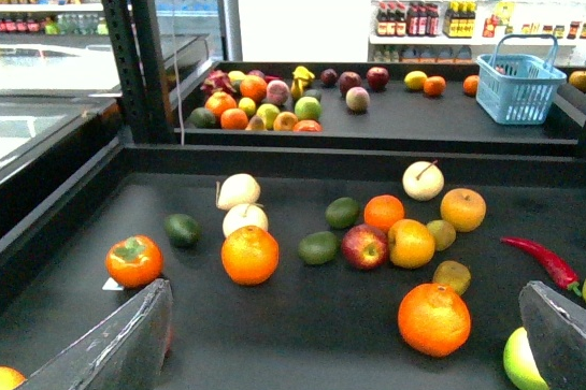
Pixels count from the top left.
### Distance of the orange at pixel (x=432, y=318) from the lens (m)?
It's roughly 0.583 m from the lens.

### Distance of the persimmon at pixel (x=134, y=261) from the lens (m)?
It's roughly 0.702 m from the lens.

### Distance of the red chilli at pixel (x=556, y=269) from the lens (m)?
It's roughly 0.741 m from the lens.

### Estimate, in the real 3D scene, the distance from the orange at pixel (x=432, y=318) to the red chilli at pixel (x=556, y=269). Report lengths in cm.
approx 31.0 cm

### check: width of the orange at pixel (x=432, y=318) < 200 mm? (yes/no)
Yes

